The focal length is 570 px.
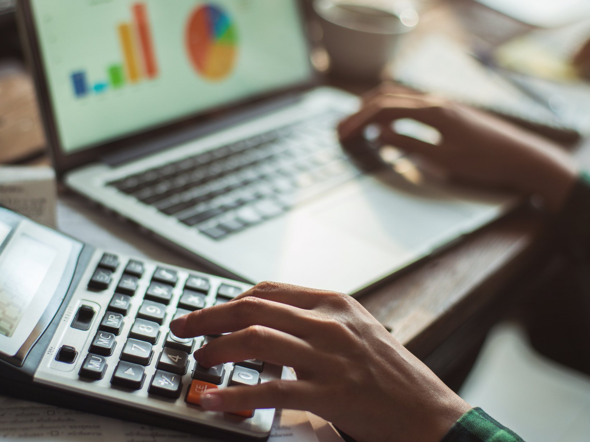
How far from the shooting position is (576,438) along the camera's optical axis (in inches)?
53.8

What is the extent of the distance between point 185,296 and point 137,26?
0.35 m

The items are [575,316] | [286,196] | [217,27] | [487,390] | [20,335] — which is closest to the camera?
[20,335]

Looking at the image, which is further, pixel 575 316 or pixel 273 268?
pixel 575 316

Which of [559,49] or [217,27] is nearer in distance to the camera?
[217,27]

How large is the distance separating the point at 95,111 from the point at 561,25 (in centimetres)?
98

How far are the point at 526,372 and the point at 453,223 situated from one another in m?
1.11

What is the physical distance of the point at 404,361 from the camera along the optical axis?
0.40 meters

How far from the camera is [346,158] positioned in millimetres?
689

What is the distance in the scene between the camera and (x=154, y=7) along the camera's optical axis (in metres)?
0.64

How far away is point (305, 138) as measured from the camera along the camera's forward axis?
71 centimetres

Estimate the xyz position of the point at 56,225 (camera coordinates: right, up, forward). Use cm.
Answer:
(-22, 0, 53)

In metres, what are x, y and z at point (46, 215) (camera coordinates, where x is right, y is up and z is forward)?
(-0.23, 0.00, 0.52)

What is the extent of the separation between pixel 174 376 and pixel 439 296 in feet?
0.88

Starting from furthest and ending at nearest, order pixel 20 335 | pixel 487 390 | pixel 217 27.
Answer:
pixel 487 390
pixel 217 27
pixel 20 335

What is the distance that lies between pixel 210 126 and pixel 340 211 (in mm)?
208

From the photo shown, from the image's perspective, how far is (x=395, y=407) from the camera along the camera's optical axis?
15.1 inches

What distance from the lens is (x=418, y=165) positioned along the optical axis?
715mm

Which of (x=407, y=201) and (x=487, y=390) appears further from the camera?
(x=487, y=390)

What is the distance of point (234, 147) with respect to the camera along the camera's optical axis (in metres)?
0.66

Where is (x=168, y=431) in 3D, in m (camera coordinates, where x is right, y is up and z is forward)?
(-0.08, -0.14, 0.36)

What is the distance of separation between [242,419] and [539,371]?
141cm

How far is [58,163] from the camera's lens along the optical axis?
0.57 metres
